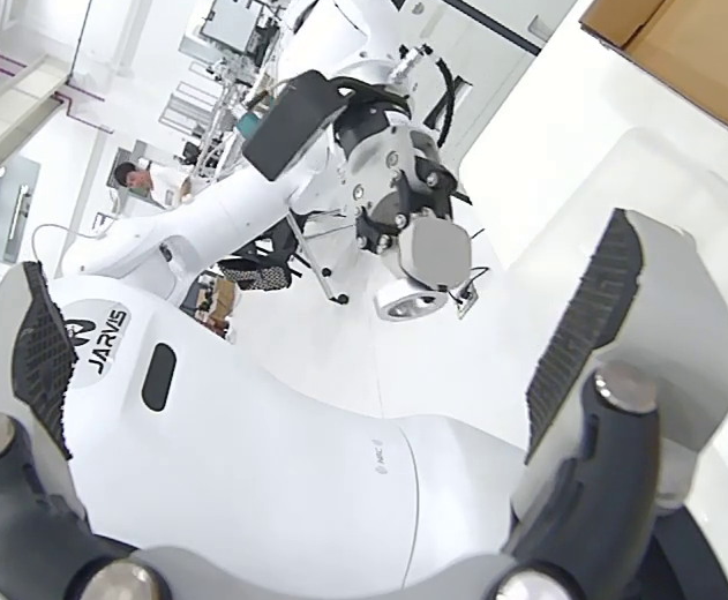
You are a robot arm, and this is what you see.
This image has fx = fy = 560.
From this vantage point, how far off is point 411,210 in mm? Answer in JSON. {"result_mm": 362}
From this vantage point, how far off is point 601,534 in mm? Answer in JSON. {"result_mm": 67}
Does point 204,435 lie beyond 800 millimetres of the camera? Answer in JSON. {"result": false}
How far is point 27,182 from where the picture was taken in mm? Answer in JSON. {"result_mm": 5066}
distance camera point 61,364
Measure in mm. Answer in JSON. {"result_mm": 108}
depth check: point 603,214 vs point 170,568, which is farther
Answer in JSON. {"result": "point 603,214"}
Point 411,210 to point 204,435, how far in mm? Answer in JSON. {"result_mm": 247}
